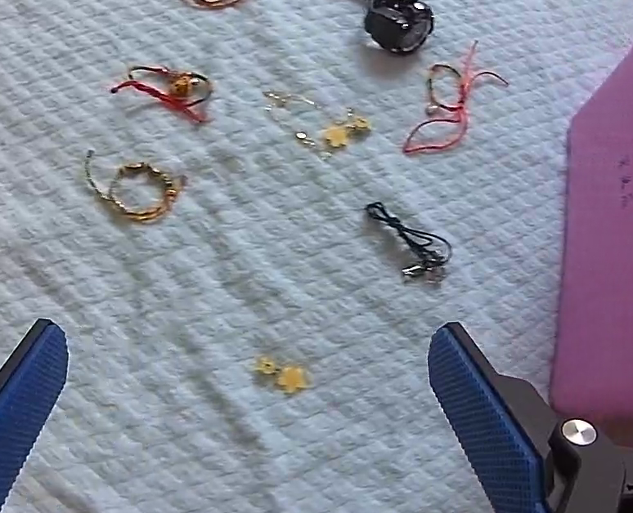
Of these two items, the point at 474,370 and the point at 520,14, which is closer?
the point at 474,370

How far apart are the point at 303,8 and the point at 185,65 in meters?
0.13

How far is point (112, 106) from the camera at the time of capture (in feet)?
1.22

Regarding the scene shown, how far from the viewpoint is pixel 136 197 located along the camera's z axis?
1.173 feet

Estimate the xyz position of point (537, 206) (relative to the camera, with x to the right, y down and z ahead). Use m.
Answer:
(0.206, -0.041, 0.431)

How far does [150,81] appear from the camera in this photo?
38.5cm

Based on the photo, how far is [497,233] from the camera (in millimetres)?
415

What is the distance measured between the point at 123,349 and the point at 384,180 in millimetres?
238

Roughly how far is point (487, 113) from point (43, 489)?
0.49 m

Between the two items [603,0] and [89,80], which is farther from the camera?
[603,0]

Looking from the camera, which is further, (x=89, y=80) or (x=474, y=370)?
(x=89, y=80)

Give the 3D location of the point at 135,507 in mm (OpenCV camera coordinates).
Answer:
(-119, 180, 304)

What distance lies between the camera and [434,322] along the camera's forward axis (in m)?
0.38

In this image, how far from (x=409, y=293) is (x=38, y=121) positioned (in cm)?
33.1

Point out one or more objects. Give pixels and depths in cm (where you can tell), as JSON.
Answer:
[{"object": "black watch", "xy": [392, 16], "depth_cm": 40.6}, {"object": "gold bead bracelet", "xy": [139, 189]}, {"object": "black cord", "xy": [415, 239]}, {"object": "pale blue bedspread", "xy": [4, 12], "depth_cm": 37.3}]

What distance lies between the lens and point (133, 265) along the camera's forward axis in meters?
0.35

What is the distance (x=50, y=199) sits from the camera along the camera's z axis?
0.34m

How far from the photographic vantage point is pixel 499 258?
41.0cm
